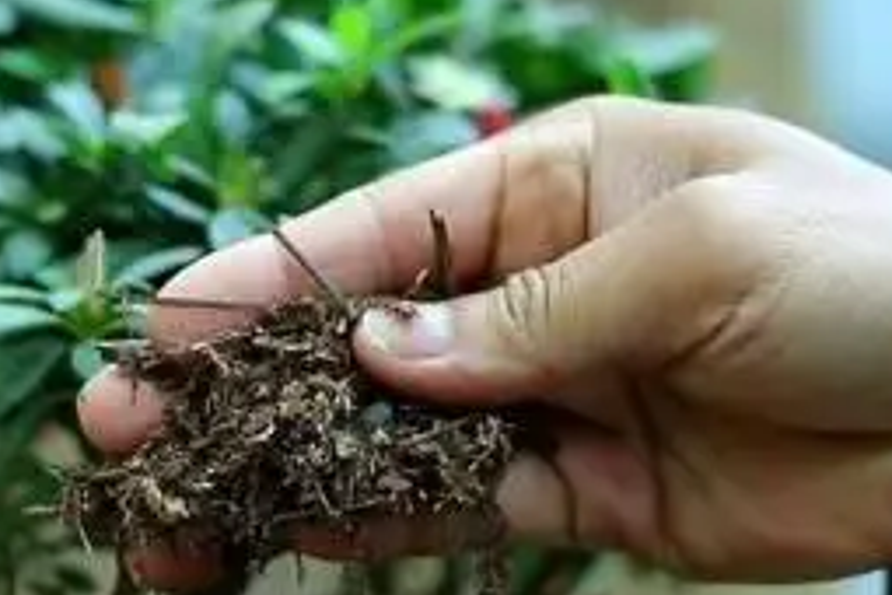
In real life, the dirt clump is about 80 mm long.
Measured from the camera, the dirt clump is 715 mm away.
